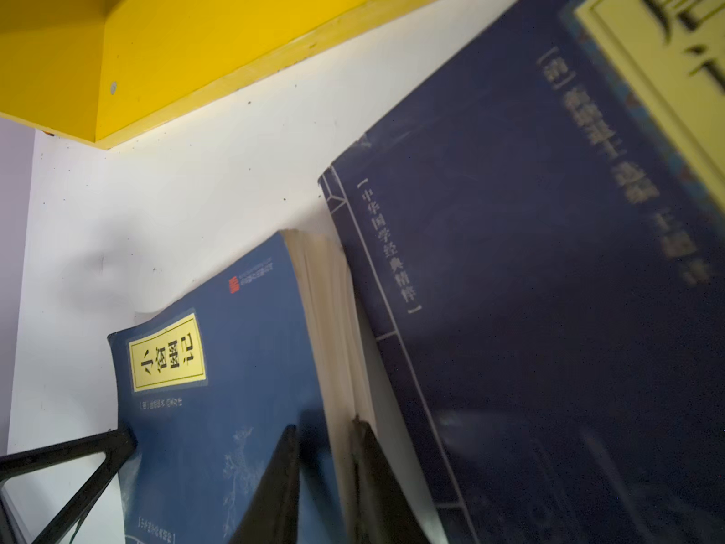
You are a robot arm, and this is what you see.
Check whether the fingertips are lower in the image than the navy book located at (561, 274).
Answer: yes
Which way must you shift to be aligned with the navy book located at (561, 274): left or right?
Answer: right
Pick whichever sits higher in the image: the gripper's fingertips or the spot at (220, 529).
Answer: the gripper's fingertips
